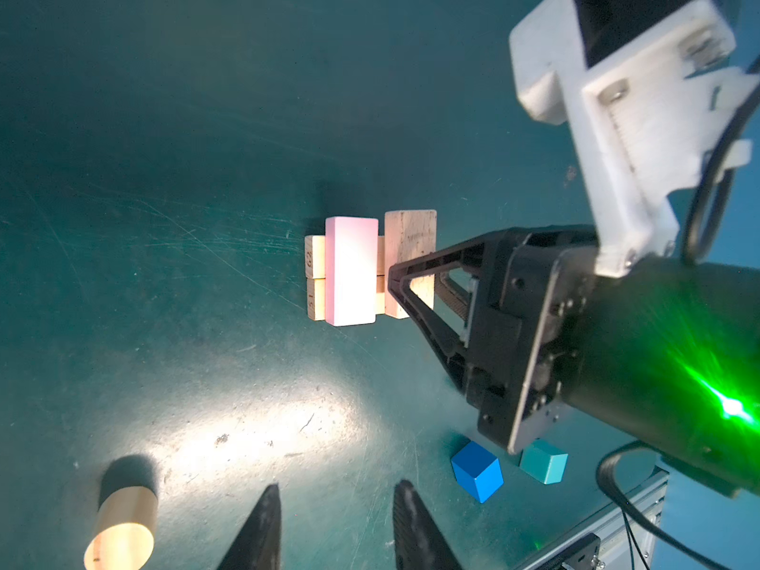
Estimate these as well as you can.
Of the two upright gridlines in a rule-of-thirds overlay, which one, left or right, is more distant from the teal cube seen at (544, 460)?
left
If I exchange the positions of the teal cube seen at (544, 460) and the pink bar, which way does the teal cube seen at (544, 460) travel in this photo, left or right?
left
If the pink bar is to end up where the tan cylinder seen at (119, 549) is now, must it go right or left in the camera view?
left
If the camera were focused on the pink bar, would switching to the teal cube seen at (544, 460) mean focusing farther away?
yes
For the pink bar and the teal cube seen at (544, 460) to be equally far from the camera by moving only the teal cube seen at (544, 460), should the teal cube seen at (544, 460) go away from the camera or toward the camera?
toward the camera
